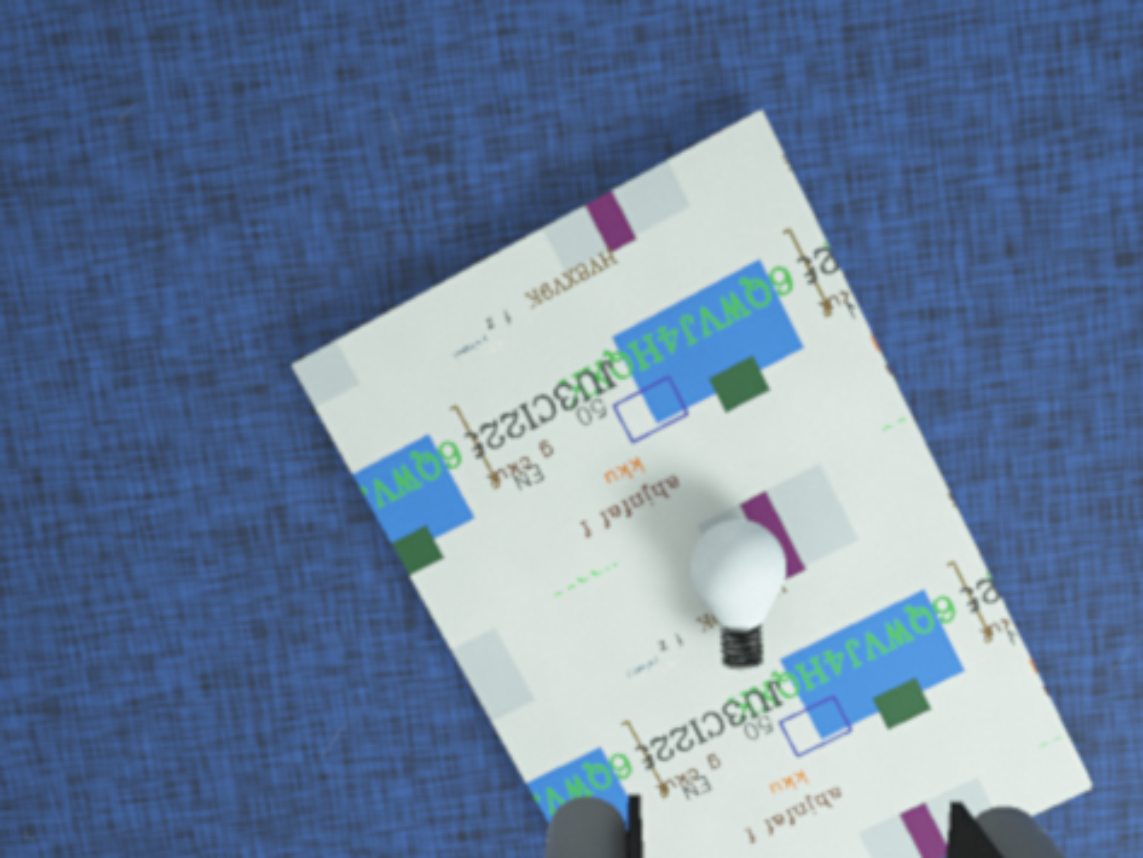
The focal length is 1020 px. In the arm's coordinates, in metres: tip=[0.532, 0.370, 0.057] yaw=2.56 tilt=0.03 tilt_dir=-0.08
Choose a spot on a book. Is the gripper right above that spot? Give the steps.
Book: pixel (598, 496)
Going straight down, the gripper lands at: (729, 612)
Gap right in the picture ≈ -0.036 m
Gap up in the picture ≈ 0.026 m
Picture right, in the arm's axes = (cos(yaw), sin(yaw)) = (cos(2.56), sin(2.56)) = (-0.836, 0.549)
Picture up, in the arm's axes = (-sin(yaw), cos(yaw)) = (-0.549, -0.836)
Move = gap right × picture right + gap up × picture up = -0.036 × (-0.836, 0.549) + 0.026 × (-0.549, -0.836) = (0.016, -0.041) m
New position = tip + move = (0.532, 0.370) + (0.016, -0.041) = (0.548, 0.329) m
Distance to move = √(0.016² + (-0.041)²) = 0.044 m
Lined up (within 0.02 m)? 0.044 ≥ 0.02, so no
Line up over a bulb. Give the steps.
Bulb: pixel (738, 586)
Going straight down, the gripper lands at: (729, 612)
Gap right in the picture ≈ 0.001 m
Gap up in the picture ≈ 0.009 m
Picture right, in the arm's axes = (cos(yaw), sin(yaw)) = (cos(2.56), sin(2.56)) = (-0.836, 0.549)
Picture up, in the arm's axes = (-sin(yaw), cos(yaw)) = (-0.549, -0.836)
Move = gap right × picture right + gap up × picture up = 0.001 × (-0.836, 0.549) + 0.009 × (-0.549, -0.836) = (-0.006, -0.007) m
New position = tip + move = (0.532, 0.370) + (-0.006, -0.007) = (0.526, 0.363) m
Distance to move = √((-0.006)² + (-0.007)²) = 0.009 m
Already lined up (within 0.02 m)? 0.009 < 0.02, so yes
